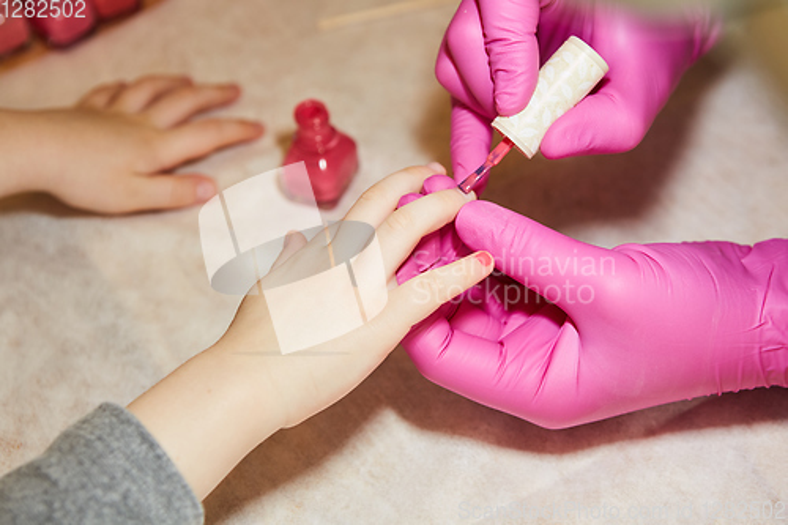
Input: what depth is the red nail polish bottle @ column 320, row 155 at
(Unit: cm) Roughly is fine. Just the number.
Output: 31
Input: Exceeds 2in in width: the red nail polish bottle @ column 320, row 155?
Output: No.
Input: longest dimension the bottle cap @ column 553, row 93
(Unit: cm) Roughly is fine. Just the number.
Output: 3
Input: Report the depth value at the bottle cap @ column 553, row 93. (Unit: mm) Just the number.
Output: 245
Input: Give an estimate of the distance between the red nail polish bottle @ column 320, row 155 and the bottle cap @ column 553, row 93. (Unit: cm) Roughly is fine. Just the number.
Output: 9
